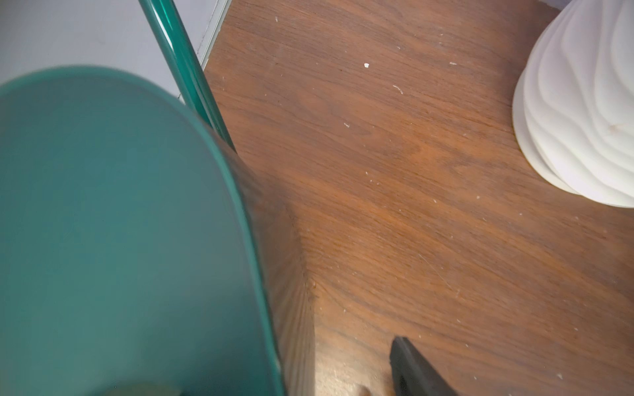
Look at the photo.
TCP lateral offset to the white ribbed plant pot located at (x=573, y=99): Right: 205 millimetres
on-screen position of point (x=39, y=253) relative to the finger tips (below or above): Above
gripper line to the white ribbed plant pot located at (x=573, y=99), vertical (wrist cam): Up: 84 millimetres
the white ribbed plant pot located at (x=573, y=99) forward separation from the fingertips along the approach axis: 135 millimetres
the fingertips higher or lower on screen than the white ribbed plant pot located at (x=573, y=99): Lower
